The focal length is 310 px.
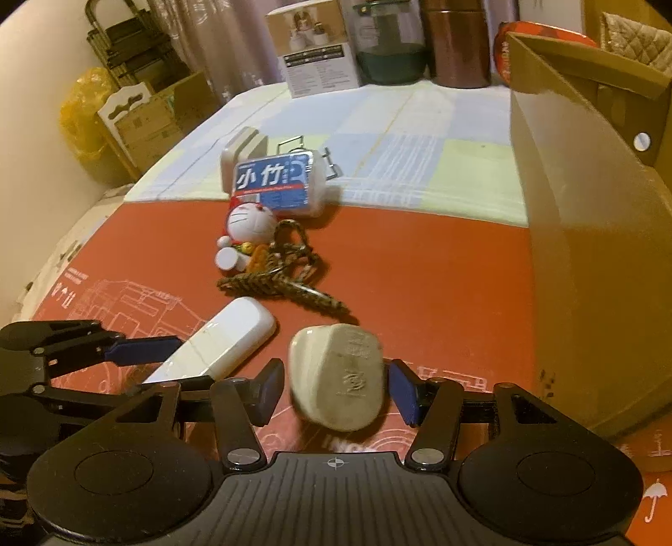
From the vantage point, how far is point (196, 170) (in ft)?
1.349

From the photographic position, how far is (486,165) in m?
0.263

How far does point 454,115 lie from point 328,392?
1.244 feet

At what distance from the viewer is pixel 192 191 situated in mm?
370

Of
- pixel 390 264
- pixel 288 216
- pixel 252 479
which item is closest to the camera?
pixel 252 479

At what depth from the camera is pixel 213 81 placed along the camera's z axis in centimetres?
143.3

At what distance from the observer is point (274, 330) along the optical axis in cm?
20.4

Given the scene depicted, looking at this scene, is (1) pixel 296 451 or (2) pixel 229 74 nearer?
(1) pixel 296 451

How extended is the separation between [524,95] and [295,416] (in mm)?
271

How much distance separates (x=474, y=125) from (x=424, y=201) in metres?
0.172

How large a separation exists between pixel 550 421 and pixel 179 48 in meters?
2.164

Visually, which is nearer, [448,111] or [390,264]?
[390,264]

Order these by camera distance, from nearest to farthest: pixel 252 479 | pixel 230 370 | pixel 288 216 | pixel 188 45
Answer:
pixel 252 479 < pixel 230 370 < pixel 288 216 < pixel 188 45

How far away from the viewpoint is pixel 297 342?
0.424 feet

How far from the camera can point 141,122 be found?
37.97 inches

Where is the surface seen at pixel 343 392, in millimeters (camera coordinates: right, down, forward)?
(3, 41, 123)

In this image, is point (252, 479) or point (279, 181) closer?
point (252, 479)

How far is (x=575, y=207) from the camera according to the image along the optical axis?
95 millimetres

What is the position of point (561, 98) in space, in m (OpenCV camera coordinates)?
(0.098, -0.084, 0.090)

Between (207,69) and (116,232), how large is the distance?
1612mm

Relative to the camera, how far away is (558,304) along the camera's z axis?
116 millimetres

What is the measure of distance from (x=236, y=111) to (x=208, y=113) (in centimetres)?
70.8

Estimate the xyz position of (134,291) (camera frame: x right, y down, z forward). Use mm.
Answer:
(-203, 0, 273)
